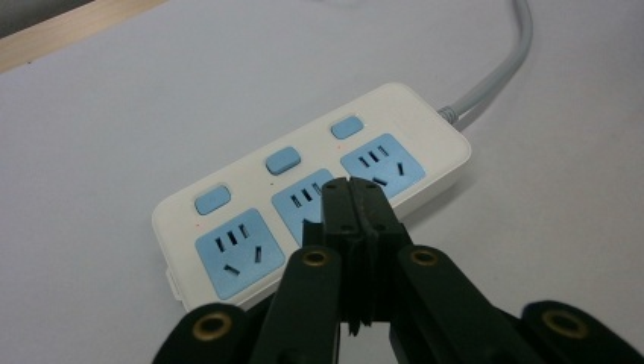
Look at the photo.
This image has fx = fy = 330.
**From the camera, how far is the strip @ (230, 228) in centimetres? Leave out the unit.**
16.2

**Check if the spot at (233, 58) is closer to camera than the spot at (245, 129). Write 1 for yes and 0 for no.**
0

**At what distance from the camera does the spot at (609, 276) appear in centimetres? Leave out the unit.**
17.2

